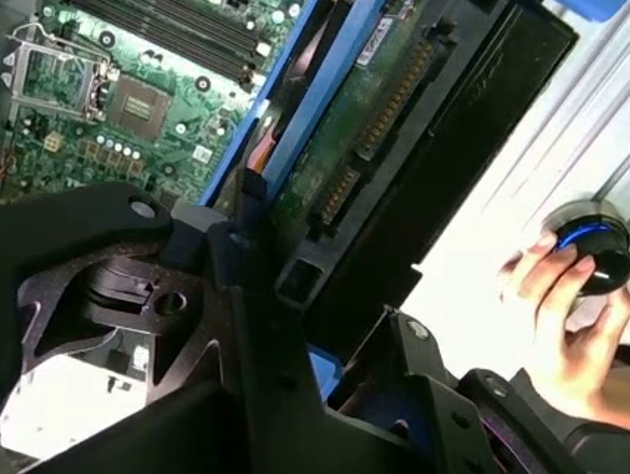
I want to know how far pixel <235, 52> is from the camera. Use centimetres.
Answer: Around 41.4 cm.
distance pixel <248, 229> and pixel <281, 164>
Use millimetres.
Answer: Estimated: 31 mm.
